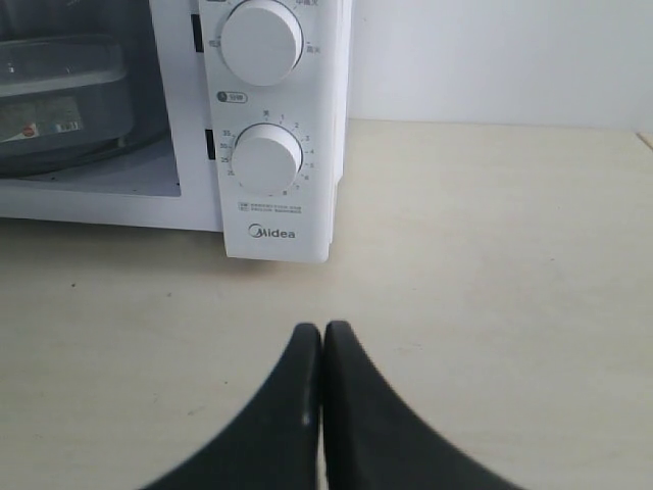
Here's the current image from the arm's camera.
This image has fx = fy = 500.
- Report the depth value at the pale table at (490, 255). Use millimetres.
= 448
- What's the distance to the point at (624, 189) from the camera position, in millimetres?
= 550
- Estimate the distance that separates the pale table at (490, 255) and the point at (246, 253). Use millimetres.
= 215
